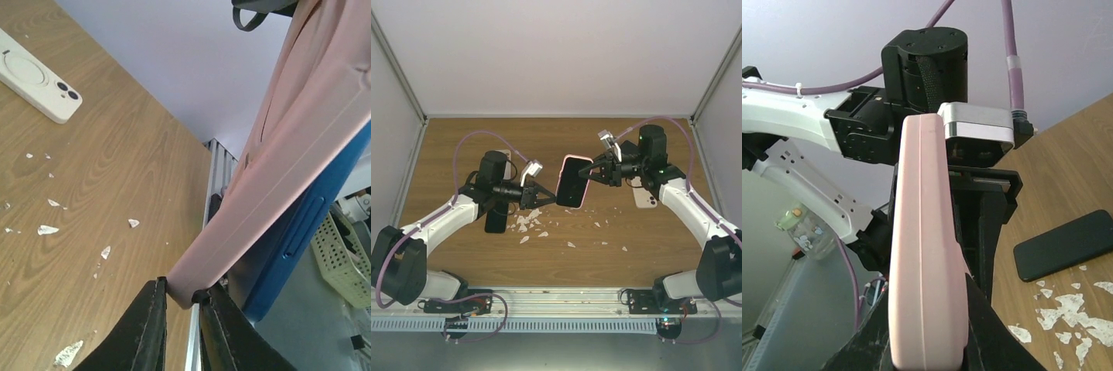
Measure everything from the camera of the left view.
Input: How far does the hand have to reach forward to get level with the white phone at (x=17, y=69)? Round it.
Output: 33cm ahead.
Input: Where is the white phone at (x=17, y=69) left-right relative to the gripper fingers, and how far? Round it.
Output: That's 21cm to the left.
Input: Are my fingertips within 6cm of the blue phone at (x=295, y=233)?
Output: Yes.
